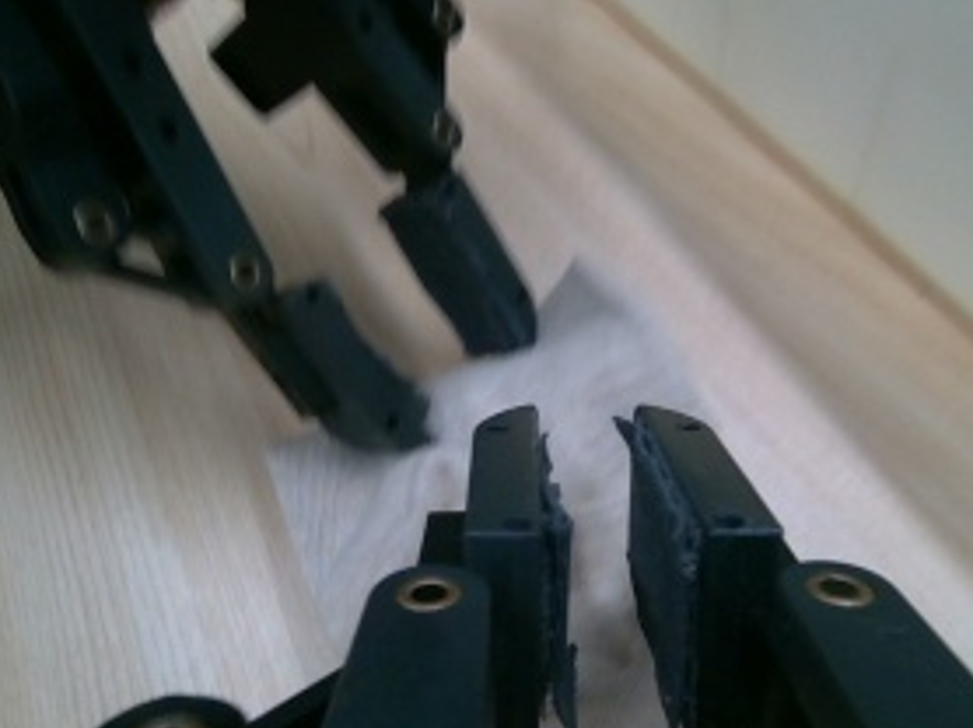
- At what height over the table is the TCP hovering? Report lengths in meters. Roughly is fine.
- about 0.04 m
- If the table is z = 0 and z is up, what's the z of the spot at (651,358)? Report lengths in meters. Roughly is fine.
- about 0.00 m
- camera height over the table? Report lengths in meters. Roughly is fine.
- about 0.14 m
